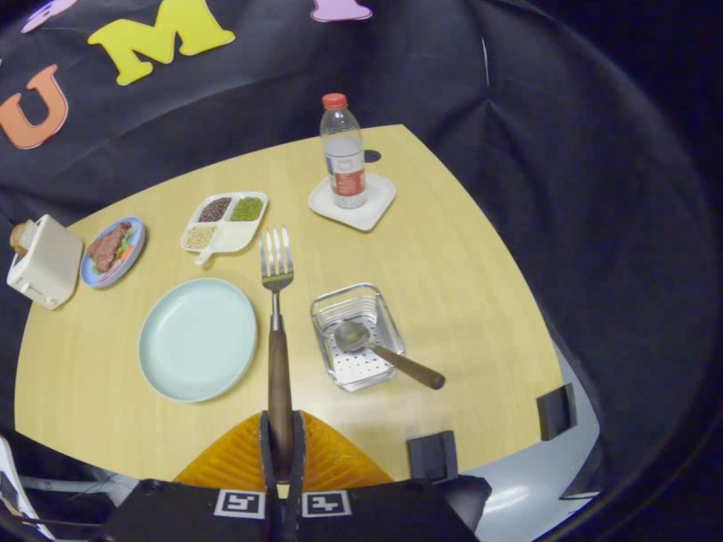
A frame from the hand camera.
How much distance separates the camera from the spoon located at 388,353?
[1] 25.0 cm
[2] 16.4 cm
[1] 25.0 cm
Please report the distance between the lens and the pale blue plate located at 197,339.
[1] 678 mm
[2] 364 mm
[2] 364 mm
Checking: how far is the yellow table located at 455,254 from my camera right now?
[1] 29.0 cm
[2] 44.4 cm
[2] 44.4 cm
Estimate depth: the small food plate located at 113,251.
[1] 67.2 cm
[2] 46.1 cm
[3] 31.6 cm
[2] 46.1 cm
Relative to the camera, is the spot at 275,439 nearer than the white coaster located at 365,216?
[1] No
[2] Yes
[2] Yes
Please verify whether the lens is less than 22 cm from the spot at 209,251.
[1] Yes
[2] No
[2] No
